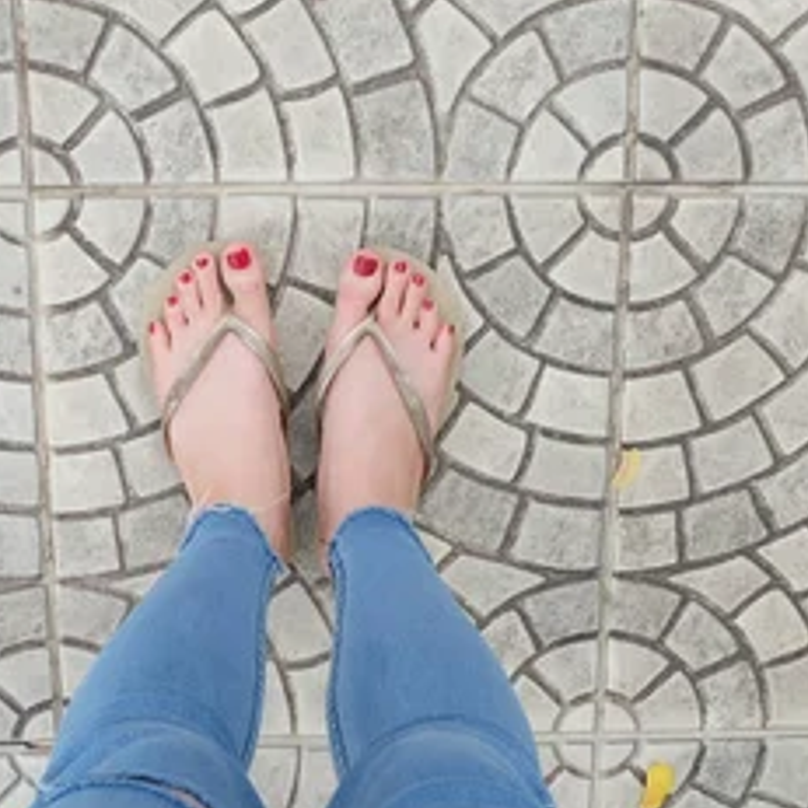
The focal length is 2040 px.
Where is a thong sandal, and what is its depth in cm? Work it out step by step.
Position in the image: (397, 365)
Edges: (400, 253), (421, 487)
Span in pixels = √((421 - 400)² + (487 - 253)²) = 235 px
Actual span ≈ 15.9 cm
Depth = focal length × actual span / span in pixels = 2040 × 15.9 / 235 = 138.0 cm
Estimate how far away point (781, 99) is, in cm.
135.4
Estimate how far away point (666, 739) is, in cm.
144.1
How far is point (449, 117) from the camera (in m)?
1.355
